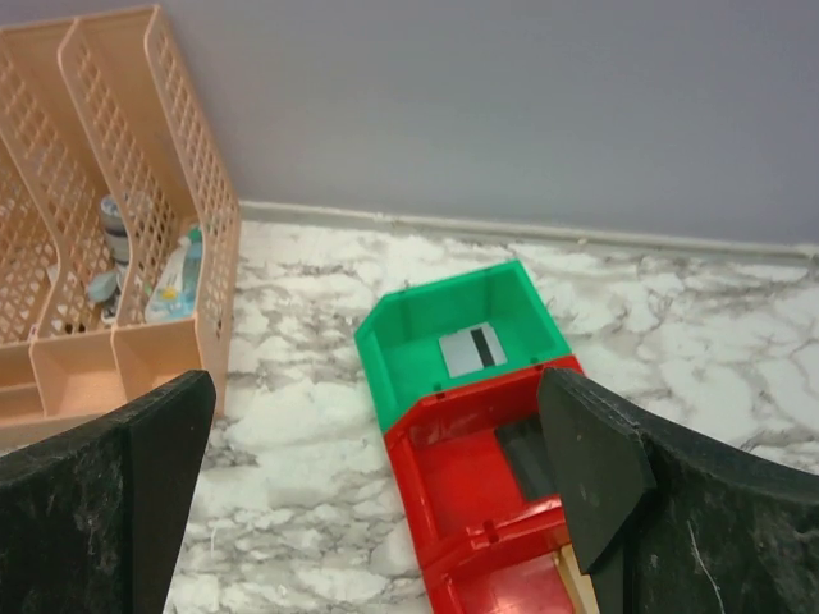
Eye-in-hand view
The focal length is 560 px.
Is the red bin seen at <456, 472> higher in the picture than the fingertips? No.
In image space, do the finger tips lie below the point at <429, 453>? No.
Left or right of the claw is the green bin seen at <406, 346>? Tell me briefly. Looks like right.
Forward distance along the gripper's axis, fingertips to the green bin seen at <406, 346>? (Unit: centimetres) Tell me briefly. I'd say 26.9 centimeters.
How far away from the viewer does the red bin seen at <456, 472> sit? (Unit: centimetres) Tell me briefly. Roughly 50.3 centimeters from the viewpoint.
